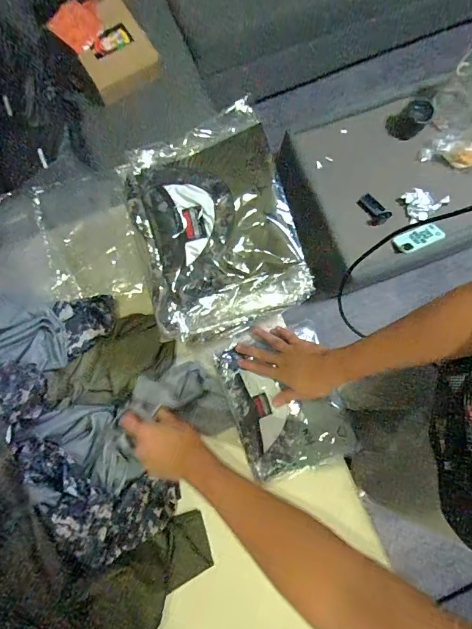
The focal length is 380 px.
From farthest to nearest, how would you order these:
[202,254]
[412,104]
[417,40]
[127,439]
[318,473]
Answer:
[417,40], [412,104], [318,473], [127,439], [202,254]

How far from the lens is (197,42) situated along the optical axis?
1.309m

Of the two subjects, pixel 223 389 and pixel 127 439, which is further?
pixel 223 389

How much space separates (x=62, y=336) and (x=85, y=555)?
34.0cm

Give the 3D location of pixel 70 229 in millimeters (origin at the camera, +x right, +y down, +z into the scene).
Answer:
(-309, -158, 710)

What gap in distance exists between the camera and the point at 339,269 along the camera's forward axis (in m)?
1.335

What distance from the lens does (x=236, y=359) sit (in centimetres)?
67.4

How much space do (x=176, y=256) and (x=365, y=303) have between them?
1151 mm

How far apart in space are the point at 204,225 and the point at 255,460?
408 millimetres

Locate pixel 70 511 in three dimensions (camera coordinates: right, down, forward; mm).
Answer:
(-236, 281, 540)

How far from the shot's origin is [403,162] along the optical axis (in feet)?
4.096

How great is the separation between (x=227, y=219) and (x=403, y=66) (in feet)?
6.311

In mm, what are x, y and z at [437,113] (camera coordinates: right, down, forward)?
(653, -653, 1230)

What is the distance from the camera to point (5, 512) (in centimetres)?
55.0

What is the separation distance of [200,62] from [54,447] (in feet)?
4.499

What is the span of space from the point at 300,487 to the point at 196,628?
451 millimetres

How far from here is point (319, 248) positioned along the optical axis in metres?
1.295

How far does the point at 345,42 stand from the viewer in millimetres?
1510

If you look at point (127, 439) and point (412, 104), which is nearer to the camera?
point (127, 439)

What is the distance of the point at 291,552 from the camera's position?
14.85 inches

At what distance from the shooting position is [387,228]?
123.5 cm

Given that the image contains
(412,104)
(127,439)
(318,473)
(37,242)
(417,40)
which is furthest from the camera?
(417,40)
